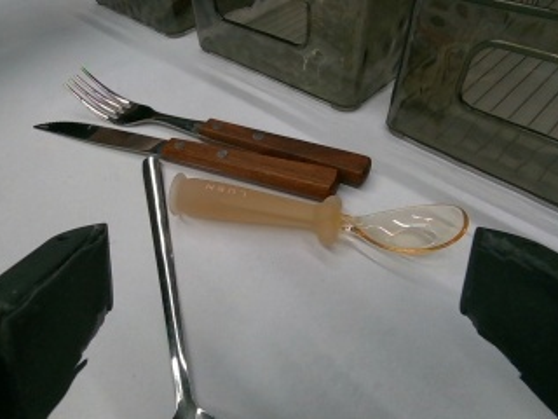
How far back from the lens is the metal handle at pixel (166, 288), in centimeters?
15.6 cm

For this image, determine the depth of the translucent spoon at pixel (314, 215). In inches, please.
6.6 in

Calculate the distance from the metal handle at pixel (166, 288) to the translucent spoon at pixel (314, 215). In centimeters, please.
7.1 cm

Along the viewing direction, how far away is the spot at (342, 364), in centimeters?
13.5 cm

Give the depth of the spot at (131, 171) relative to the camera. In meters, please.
0.206 m

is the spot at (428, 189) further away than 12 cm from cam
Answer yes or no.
Yes

